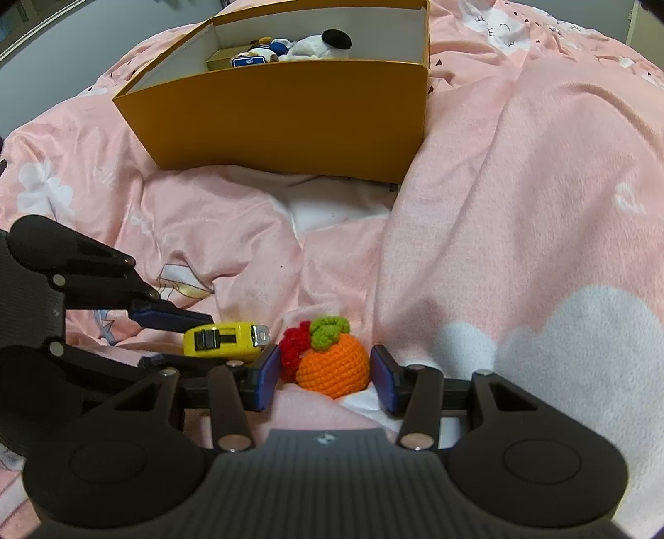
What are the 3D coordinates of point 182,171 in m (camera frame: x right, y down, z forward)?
(-0.154, -0.116, 0.294)

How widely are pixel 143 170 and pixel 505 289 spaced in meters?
0.375

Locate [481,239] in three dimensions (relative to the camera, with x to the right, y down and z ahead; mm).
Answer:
(74, -19, 135)

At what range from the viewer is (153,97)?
0.213 metres

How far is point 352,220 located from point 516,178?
14.0cm

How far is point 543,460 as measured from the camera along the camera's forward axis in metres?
0.042

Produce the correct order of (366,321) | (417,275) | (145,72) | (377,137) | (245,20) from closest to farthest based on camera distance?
(417,275) → (366,321) → (377,137) → (145,72) → (245,20)

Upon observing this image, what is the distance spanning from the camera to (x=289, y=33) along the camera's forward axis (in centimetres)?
31.5

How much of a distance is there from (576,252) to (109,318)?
1.073 feet

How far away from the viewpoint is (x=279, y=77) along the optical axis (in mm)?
183

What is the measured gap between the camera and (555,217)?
0.358 feet

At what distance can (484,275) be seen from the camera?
0.128 meters

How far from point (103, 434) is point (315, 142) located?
0.793 ft

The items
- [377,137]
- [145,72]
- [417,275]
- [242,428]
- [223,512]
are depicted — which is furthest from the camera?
[145,72]

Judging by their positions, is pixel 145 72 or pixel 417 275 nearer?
pixel 417 275

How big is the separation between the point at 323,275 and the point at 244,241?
0.073 meters

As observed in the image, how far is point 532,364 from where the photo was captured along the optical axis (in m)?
0.091

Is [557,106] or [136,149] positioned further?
[136,149]

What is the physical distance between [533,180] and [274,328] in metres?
0.179

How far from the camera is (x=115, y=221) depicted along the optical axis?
259 mm

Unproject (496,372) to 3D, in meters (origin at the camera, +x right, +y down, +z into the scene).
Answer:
(0.069, 0.038, 0.109)

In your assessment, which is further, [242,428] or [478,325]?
[478,325]

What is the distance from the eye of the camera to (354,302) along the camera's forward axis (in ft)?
0.674
